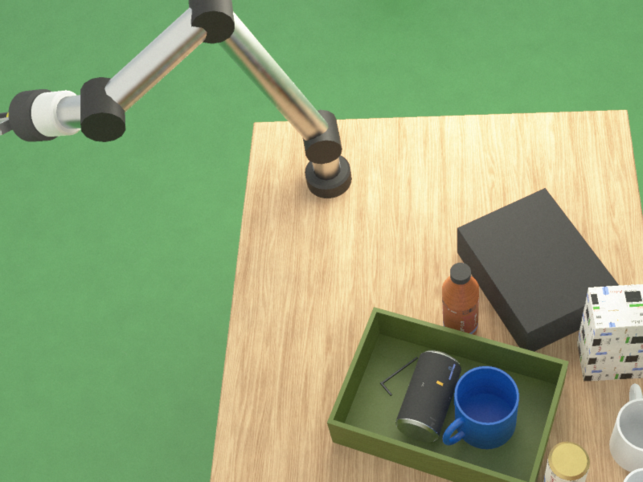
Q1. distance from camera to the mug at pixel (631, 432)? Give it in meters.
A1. about 1.4 m

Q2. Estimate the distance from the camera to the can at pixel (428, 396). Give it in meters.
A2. about 1.4 m

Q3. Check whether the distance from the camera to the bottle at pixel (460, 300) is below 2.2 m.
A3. yep

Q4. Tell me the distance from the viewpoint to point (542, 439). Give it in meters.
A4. about 1.4 m

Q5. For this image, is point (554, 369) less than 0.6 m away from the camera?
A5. nope

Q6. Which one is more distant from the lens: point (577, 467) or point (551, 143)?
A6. point (551, 143)

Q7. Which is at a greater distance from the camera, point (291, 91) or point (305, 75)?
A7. point (305, 75)

